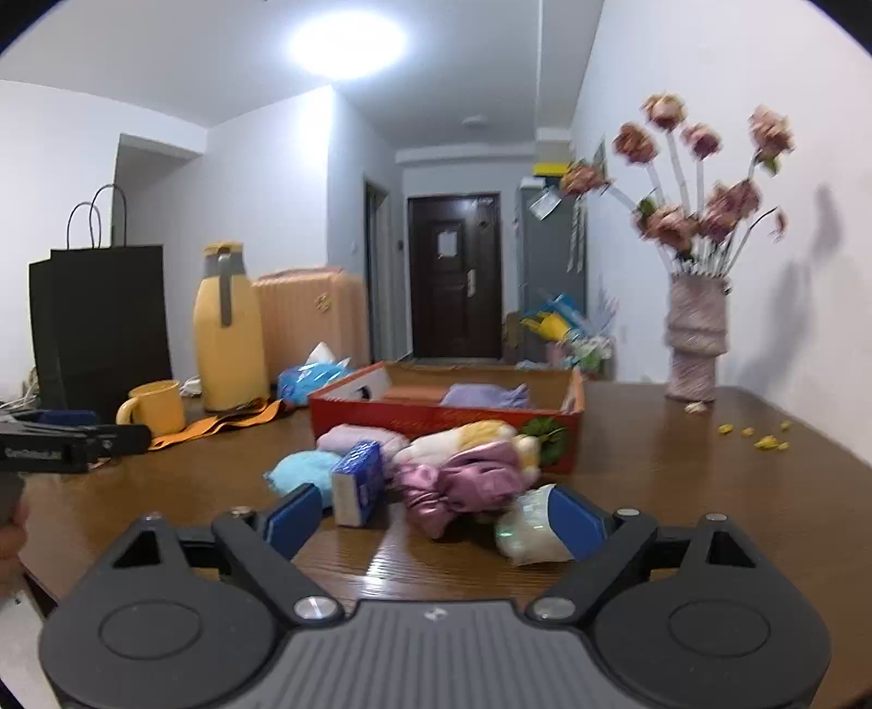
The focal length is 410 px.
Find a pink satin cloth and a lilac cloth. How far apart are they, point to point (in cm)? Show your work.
Pink satin cloth: pixel (479, 478), depth ≈ 28.8 cm
Lilac cloth: pixel (497, 395), depth ≈ 61.5 cm
Offset in the image plane ≈ 8.5 cm
Depth offset = 61.5 - 28.8 = 32.7 cm
Distance = √(offset in the image plane² + depth offset²) = √(8.5² + 32.7²) = 33.8 cm
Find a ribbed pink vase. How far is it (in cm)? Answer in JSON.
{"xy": [697, 299], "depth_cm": 61.5}
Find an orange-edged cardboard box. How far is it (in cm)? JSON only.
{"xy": [552, 414], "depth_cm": 41.5}
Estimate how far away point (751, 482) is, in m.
0.353
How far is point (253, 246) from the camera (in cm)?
298.4
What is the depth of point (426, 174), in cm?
465.6
